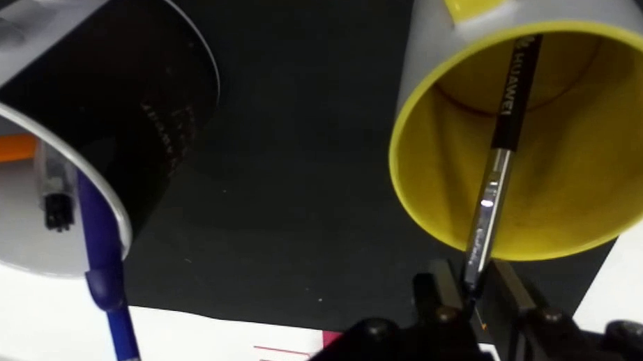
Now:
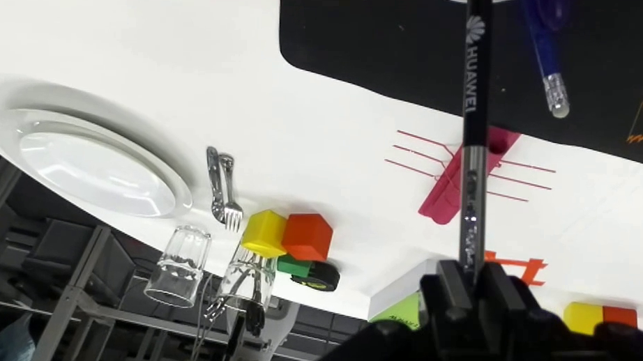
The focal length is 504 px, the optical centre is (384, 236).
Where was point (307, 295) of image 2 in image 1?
out of view
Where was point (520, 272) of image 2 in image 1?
out of view
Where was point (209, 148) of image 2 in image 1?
out of view
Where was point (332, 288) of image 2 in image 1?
out of view
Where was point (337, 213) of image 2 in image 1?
out of view
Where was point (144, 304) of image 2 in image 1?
out of view
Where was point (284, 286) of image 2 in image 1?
out of view
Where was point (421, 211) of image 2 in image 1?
out of view
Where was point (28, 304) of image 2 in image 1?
out of view
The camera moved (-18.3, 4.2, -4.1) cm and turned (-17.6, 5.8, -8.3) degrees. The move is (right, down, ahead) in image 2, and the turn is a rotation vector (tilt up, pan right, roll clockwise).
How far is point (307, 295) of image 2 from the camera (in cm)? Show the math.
In image 1: out of view, so can't triangulate
Depth by eye ≈ 104.6 cm
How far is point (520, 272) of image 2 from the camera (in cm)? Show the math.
In image 1: out of view, so can't triangulate
Depth by eye ≈ 74.6 cm
